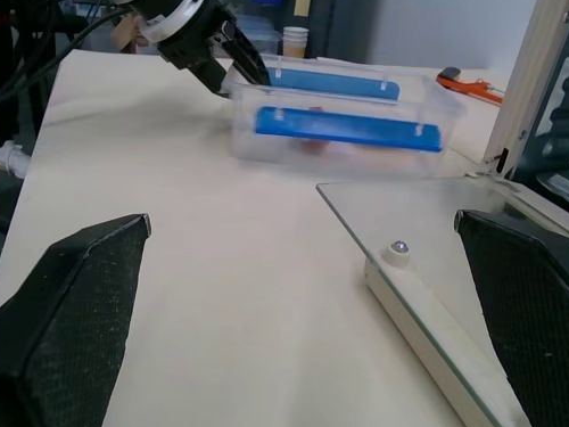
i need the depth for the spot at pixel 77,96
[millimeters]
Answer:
448
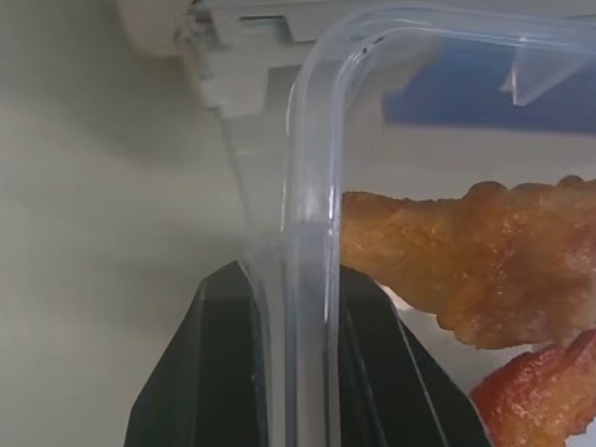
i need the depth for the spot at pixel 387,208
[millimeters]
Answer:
114
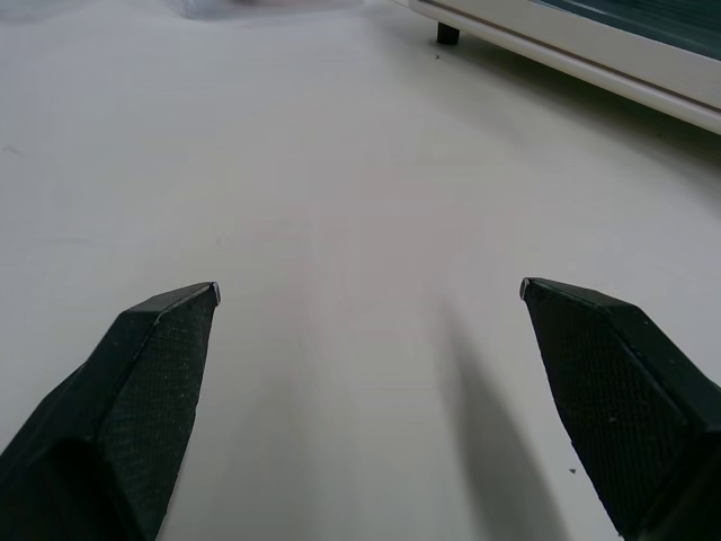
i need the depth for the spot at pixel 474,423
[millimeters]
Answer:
114
